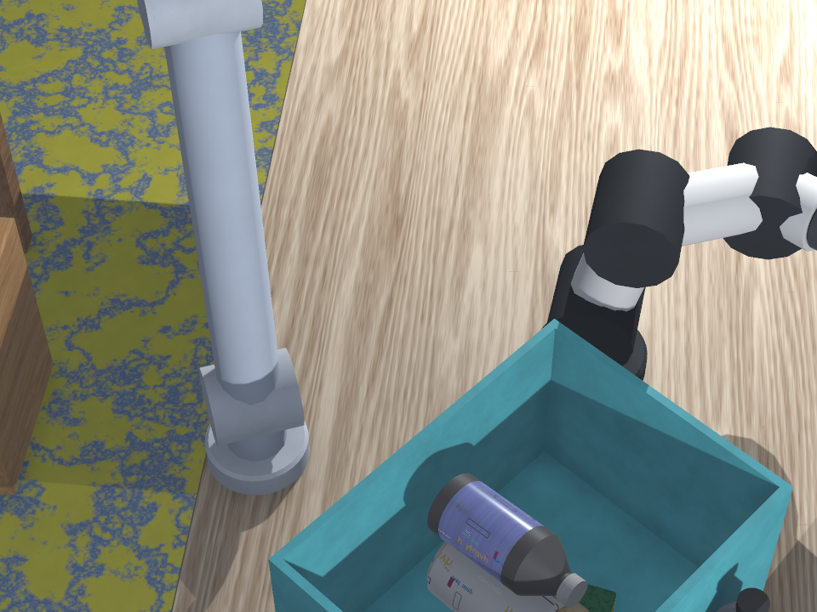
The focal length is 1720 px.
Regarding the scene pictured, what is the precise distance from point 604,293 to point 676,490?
0.740ft

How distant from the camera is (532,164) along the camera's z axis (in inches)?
87.28

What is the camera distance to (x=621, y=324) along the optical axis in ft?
6.09

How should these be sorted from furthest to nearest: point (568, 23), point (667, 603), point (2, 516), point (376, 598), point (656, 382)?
1. point (2, 516)
2. point (568, 23)
3. point (656, 382)
4. point (376, 598)
5. point (667, 603)

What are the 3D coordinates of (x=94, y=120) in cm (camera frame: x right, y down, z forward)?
(-64.7, -38.4, 354.3)

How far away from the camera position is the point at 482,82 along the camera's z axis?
2318mm

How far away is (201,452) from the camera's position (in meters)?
3.00

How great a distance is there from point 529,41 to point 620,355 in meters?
0.65

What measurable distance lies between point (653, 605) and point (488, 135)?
72.3cm

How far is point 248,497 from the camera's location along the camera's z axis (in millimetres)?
1888

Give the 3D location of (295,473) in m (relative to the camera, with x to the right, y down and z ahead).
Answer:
(-0.124, 0.185, 1.889)

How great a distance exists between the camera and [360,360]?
79.15 inches

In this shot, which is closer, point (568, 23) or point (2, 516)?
point (568, 23)

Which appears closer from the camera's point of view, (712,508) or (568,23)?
(712,508)

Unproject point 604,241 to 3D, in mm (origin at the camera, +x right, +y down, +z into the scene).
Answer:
(201, -66, 1756)

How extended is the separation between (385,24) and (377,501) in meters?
0.94

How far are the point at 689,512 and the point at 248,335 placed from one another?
0.49m

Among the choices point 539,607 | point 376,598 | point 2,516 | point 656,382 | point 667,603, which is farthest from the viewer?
point 2,516

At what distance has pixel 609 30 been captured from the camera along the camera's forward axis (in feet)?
7.83

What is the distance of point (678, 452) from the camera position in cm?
172.1

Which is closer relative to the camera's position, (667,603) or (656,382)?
(667,603)

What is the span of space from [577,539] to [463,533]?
246mm

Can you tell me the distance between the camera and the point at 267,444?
1861 millimetres
